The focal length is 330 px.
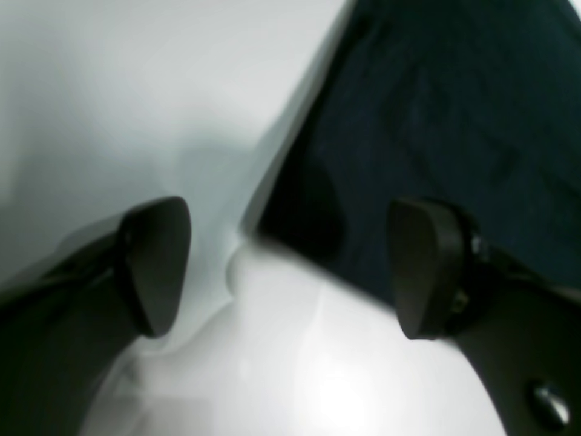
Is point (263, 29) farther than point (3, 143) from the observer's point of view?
Yes

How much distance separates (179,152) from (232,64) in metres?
0.043

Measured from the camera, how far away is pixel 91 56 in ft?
0.369

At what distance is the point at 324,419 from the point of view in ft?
0.434

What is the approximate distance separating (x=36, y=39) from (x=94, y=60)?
1.7cm

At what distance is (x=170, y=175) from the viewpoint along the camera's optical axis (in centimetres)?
11.9

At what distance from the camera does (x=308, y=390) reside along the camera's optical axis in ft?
0.431

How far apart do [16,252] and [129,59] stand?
0.241 feet

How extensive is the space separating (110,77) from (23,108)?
28mm

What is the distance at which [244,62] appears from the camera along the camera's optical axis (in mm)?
135

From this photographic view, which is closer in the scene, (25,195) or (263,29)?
(25,195)

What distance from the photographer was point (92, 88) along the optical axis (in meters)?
0.111

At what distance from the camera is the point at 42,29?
0.108 m

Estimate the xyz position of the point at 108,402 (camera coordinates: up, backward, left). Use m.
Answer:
(-0.060, -0.106, 0.059)

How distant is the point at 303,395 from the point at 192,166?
99 mm

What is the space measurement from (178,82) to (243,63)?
0.028 meters

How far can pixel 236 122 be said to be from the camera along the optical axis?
0.131 metres

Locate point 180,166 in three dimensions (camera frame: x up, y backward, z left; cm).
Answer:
(1.9, -12.1, 4.0)

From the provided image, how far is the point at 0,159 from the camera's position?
9.9 centimetres

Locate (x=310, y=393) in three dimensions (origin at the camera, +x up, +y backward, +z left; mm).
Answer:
(-71, -132, -8)
